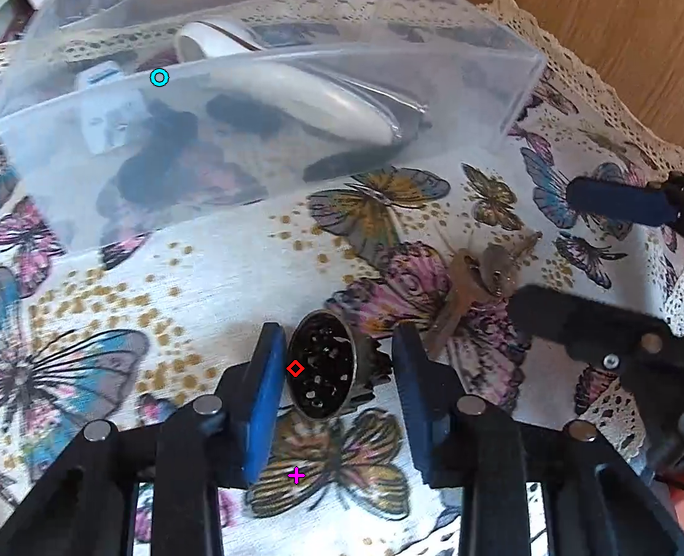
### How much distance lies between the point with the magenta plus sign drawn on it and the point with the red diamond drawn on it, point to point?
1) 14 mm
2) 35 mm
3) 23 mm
2)

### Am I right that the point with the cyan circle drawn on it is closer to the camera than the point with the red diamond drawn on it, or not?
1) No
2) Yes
2)

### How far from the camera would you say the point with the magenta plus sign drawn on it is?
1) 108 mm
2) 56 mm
1)

